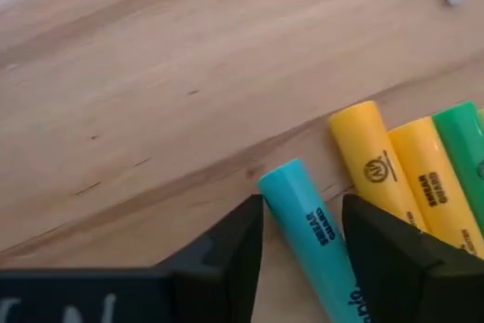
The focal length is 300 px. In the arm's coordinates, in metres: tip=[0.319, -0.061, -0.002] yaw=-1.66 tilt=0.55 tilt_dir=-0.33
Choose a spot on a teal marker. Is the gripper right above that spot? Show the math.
Teal marker: pixel (297, 205)
Where the gripper would land: (305, 210)
Gap right in the picture: about -0.004 m
Gap up in the picture: about 0.002 m
Picture right, in the arm's axes = (cos(yaw), sin(yaw)) = (cos(-1.66), sin(-1.66)) = (-0.089, -0.996)
Picture up, in the arm's axes = (-sin(yaw), cos(yaw)) = (0.996, -0.089)
Move = gap right * picture right + gap up * picture up = -0.004 * (-0.089, -0.996) + 0.002 * (0.996, -0.089) = (0.002, 0.004) m
Goal = tip + move = (0.319, -0.061) + (0.002, 0.004) = (0.321, -0.057) m
Length of the move = sqrt(0.002^2 + 0.004^2) = 0.004 m
Lined up (within 0.02 m)? 0.004 < 0.02, so yes
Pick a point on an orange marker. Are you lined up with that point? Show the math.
Orange marker: pixel (431, 177)
Where the gripper would land: (305, 210)
Gap right in the picture: about 0.043 m
Gap up in the picture: about 0.012 m
Picture right, in the arm's axes = (cos(yaw), sin(yaw)) = (cos(-1.66), sin(-1.66)) = (-0.089, -0.996)
Picture up, in the arm's axes = (-sin(yaw), cos(yaw)) = (0.996, -0.089)
Move = gap right * picture right + gap up * picture up = 0.043 * (-0.089, -0.996) + 0.012 * (0.996, -0.089) = (0.008, -0.044) m
Goal = tip + move = (0.319, -0.061) + (0.008, -0.044) = (0.327, -0.105) m
Length of the move = sqrt(0.008^2 + (-0.044)^2) = 0.045 m
Lined up (within 0.02 m)? 0.045 >= 0.02, so no
